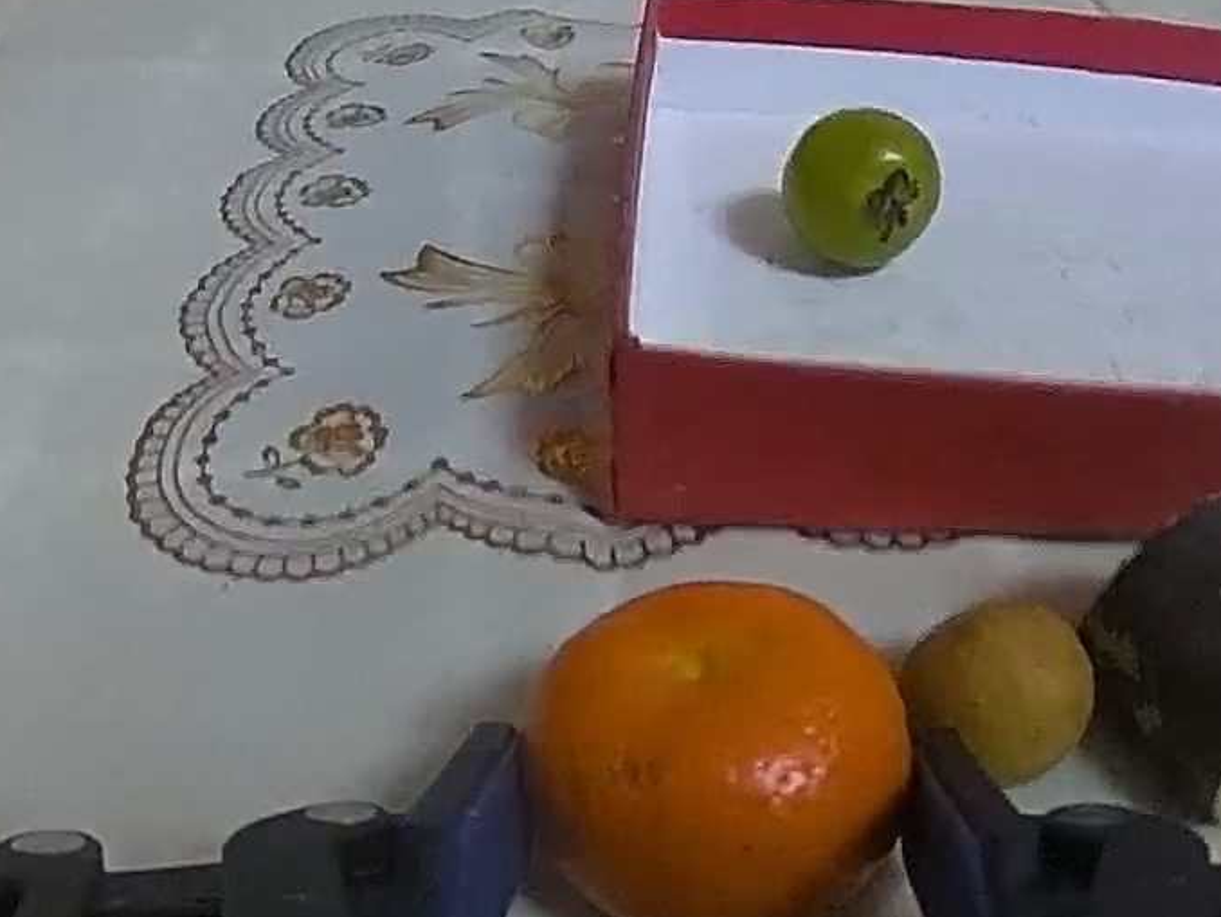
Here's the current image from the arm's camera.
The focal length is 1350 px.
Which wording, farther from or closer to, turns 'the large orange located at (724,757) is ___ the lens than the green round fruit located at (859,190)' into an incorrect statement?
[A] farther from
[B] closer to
[A]
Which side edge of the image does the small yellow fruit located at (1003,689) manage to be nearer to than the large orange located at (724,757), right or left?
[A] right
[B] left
[A]
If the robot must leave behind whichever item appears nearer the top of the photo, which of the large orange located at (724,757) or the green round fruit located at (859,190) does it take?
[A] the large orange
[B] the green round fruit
[A]
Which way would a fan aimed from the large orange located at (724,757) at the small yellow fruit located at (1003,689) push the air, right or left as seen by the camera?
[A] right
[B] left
[A]
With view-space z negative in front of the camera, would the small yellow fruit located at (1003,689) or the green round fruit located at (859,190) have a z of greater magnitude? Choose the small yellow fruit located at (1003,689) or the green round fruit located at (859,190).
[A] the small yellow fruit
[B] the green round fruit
[B]
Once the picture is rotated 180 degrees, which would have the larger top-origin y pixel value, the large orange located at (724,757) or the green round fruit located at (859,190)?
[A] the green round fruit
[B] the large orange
[A]
